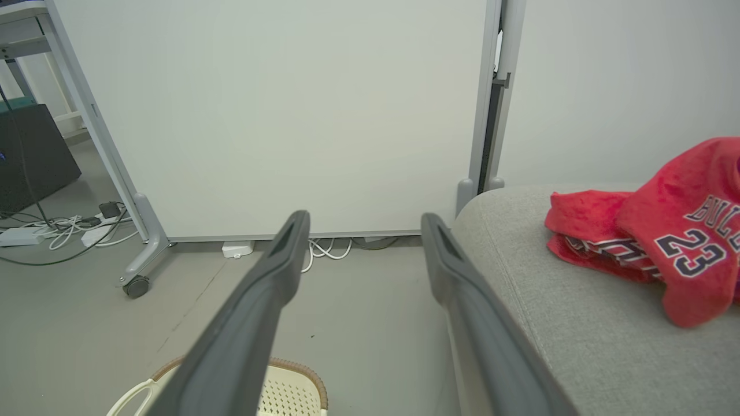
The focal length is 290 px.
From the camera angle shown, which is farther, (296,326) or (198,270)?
(198,270)

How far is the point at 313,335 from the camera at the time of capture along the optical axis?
643 millimetres

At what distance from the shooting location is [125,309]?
2.440ft

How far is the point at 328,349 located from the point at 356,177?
16.54 inches

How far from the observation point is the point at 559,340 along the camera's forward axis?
236mm

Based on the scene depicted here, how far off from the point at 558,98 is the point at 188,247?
1.182 m

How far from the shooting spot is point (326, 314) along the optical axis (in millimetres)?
695

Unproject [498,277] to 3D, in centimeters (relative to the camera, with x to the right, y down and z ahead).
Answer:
(15.2, 8.4, 32.7)

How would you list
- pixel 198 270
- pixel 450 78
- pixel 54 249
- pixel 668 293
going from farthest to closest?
pixel 54 249 → pixel 198 270 → pixel 450 78 → pixel 668 293

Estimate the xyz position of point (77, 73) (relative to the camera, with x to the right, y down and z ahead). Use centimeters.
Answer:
(-70.7, -32.3, 64.6)

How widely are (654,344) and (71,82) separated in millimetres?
1129

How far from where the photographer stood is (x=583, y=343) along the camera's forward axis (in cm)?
22.5

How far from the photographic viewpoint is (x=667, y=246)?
207 millimetres

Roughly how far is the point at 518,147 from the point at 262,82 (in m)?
0.638

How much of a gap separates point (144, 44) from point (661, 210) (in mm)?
923

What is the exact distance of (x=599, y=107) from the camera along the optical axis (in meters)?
0.635

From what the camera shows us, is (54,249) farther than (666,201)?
Yes

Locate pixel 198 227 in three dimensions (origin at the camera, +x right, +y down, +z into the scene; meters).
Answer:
(-0.525, 0.070, 0.871)

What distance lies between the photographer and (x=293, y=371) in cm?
42.5

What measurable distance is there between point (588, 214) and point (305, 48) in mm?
602

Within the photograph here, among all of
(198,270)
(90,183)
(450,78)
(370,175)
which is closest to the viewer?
(450,78)

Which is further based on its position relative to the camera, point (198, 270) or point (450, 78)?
point (198, 270)

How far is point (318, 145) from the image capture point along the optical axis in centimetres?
72.1
